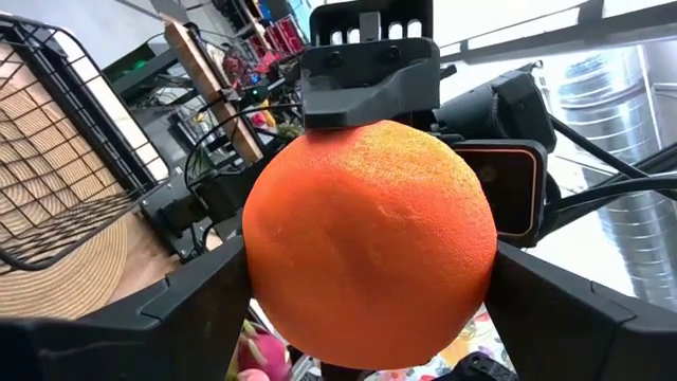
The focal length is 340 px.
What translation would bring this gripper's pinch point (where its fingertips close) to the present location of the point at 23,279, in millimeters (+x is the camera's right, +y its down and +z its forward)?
(-335, 70, 238)

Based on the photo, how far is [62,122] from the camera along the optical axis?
0.511 meters

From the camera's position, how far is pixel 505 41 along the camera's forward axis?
7.974 ft

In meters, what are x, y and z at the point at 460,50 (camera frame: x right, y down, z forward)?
(0.973, -1.159, 2.760)

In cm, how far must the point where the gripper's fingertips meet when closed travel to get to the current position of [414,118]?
9.1

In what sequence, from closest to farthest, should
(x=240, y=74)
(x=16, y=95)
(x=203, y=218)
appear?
1. (x=16, y=95)
2. (x=203, y=218)
3. (x=240, y=74)

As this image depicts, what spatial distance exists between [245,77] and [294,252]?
183.7cm

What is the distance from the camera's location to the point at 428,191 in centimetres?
8.3

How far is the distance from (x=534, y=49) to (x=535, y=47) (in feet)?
0.080

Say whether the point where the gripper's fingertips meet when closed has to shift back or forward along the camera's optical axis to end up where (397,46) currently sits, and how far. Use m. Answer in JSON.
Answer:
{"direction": "forward", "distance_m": 0.061}

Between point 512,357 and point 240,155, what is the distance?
1.586m

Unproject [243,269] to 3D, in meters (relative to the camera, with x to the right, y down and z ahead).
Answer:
(-0.026, 0.020, 0.092)

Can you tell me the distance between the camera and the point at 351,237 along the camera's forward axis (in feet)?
0.272

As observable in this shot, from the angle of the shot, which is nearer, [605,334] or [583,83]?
[605,334]

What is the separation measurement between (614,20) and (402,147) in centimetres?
252.6

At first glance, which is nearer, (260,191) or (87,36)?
(260,191)

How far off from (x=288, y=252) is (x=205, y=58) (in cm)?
175.3

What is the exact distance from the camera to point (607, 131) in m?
2.307

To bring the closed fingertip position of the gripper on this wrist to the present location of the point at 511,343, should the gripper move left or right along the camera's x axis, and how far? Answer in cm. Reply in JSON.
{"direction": "right", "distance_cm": 3.4}

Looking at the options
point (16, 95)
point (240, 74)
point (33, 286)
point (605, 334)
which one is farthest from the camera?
point (240, 74)

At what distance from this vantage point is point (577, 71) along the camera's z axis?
2284mm

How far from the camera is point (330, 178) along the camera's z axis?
0.083 meters

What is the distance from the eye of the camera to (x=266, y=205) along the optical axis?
0.292ft

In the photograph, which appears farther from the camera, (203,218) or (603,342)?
(203,218)

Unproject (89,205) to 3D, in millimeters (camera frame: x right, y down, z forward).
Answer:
(-346, 17, 467)

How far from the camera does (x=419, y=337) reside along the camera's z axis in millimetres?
88

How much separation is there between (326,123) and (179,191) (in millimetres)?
674
